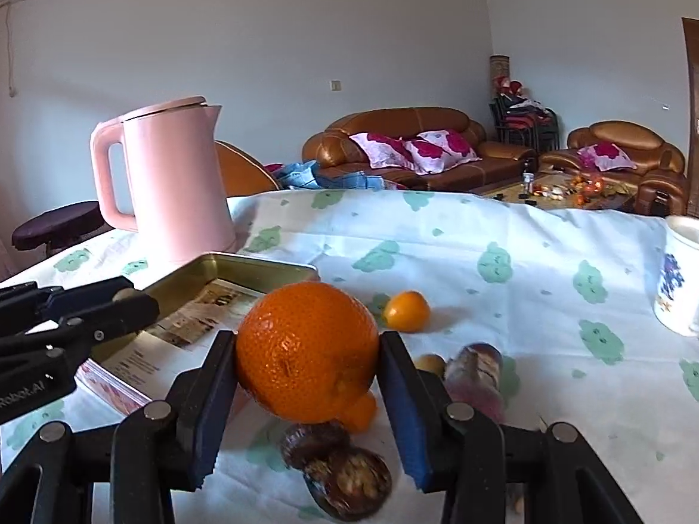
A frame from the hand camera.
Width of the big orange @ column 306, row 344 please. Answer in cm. 4.3 cm
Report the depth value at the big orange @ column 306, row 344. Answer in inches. 3.9 in
